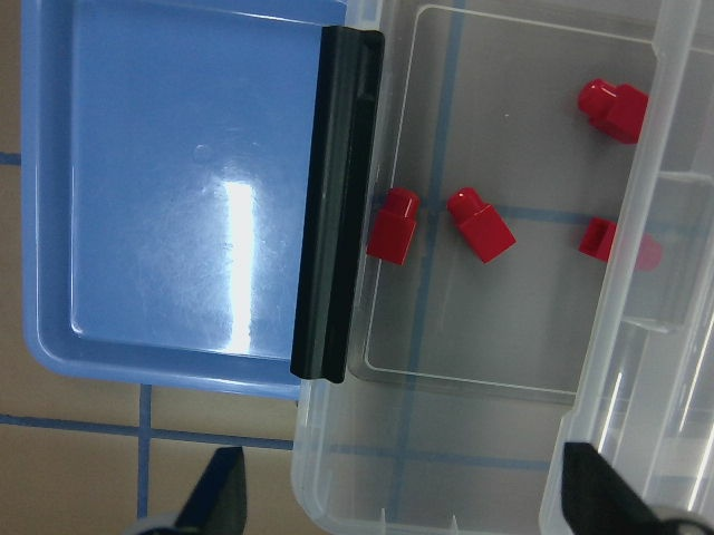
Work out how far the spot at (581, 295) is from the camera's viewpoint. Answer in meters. about 0.455 m
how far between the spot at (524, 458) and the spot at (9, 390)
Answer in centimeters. about 47.7 cm
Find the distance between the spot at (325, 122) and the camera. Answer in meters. about 0.248 m
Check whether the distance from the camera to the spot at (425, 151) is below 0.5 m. yes
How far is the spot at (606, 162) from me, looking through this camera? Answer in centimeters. about 43.2 cm
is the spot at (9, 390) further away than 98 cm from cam no
